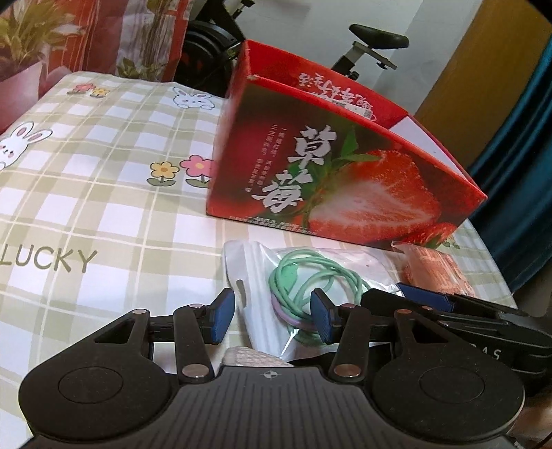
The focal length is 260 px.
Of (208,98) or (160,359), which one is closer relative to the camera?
(160,359)

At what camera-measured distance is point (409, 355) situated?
0.061m

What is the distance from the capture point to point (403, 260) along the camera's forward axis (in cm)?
29.9

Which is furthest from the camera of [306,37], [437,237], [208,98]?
[306,37]

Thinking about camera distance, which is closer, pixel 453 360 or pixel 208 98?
pixel 453 360

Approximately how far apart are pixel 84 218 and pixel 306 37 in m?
1.292

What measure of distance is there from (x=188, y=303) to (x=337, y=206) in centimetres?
15.4

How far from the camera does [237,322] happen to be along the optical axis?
0.170m

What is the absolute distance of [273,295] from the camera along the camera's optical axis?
0.566 feet

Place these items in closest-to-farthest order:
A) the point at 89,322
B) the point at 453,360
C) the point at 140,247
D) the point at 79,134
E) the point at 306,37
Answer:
1. the point at 453,360
2. the point at 89,322
3. the point at 140,247
4. the point at 79,134
5. the point at 306,37

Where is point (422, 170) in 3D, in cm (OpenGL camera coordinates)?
(13.8, 5.8, -20.4)

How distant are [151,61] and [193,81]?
1.071 ft

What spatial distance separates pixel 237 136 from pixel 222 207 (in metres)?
0.071

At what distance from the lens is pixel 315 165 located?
0.643 ft

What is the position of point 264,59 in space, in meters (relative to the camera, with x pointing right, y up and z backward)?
(-0.010, 0.248, -0.309)

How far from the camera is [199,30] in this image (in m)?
0.765

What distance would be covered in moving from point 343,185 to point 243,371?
0.605 ft

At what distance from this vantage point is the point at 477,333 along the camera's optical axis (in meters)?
0.100

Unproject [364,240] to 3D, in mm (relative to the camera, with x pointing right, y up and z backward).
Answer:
(104, -8, -278)

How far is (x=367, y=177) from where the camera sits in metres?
0.207

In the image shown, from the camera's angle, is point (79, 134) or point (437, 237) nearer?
point (79, 134)

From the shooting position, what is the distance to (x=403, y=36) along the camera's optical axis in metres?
0.681
